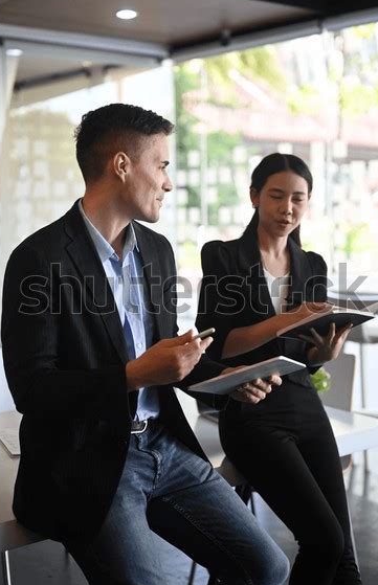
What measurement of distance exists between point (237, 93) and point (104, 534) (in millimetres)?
5356

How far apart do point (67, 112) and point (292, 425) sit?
3799 mm

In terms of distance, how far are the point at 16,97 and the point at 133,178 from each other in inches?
143

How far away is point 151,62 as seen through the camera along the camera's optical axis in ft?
19.5

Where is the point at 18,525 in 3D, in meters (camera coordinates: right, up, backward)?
(-0.37, -0.51, -1.72)

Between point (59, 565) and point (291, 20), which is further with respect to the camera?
point (291, 20)

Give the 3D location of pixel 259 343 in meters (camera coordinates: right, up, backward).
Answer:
(0.21, -0.15, -2.32)

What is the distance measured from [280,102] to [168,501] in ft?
15.3

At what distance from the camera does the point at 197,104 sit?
664cm

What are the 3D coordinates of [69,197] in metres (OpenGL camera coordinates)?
(-0.83, 0.66, -5.54)

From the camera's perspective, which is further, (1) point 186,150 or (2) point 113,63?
(1) point 186,150

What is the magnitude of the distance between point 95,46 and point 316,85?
5.08ft

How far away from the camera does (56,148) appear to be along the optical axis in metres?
5.44

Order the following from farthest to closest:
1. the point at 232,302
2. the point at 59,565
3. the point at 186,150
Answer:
the point at 186,150 > the point at 59,565 > the point at 232,302

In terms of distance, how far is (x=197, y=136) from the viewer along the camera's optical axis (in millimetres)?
6761

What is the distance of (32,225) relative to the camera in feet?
17.6

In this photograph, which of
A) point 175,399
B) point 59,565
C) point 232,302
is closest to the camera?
point 175,399

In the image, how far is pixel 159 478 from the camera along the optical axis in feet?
6.15

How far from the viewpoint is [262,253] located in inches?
99.5

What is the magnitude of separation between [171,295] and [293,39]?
11.4ft

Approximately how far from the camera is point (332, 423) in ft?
8.16

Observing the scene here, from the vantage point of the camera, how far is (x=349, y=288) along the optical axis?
5.02 m

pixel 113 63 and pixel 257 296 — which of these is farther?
pixel 113 63
